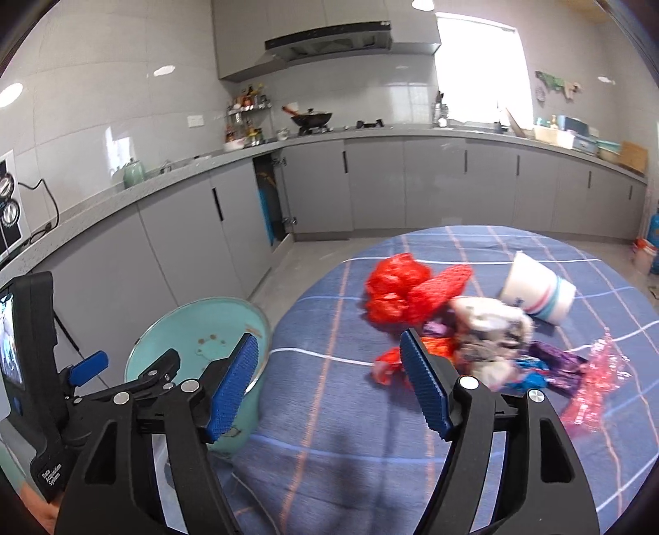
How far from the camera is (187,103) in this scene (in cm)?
129.8

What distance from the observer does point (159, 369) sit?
13.9 cm

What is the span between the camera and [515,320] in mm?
155

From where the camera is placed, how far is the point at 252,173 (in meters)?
1.252

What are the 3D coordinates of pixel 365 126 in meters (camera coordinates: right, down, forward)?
(0.284, -1.032, 1.599)

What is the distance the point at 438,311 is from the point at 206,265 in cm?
91.9

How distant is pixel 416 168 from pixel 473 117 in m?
0.941

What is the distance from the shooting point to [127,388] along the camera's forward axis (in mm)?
112

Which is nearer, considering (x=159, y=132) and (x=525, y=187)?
(x=159, y=132)

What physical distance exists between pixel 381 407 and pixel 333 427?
0.041 metres

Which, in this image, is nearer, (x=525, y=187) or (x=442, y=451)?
(x=442, y=451)

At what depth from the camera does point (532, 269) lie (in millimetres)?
211

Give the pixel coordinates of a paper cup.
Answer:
(539,292)

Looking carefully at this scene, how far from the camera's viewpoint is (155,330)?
0.320 metres

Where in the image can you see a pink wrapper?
(597, 379)

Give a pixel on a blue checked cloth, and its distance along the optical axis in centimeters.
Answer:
(338,436), 15.4 centimeters

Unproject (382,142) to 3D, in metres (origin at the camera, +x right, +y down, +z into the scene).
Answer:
(0.360, -0.817, 1.450)

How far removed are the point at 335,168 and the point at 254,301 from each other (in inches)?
39.18

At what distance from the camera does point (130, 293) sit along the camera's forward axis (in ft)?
1.889

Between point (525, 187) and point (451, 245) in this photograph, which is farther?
point (525, 187)
